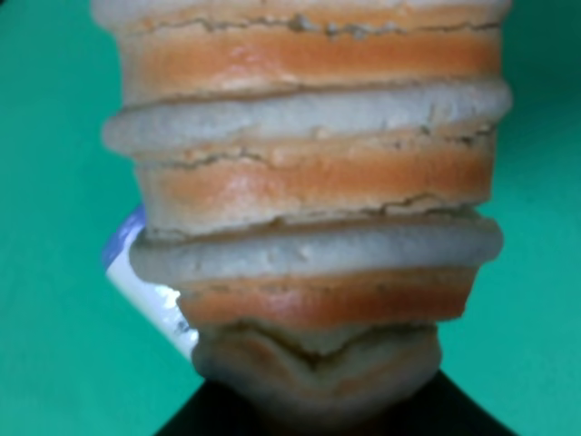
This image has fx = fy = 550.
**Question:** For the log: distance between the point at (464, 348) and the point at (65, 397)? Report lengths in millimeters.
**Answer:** 225 mm

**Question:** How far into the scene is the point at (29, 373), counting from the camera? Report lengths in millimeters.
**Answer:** 320 mm

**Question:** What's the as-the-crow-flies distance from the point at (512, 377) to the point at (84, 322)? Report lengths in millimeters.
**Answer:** 235 mm

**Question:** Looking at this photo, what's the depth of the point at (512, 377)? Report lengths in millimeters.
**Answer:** 295 mm

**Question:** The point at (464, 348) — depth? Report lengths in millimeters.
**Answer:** 296 mm

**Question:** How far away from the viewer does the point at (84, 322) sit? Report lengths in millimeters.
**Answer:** 313 mm

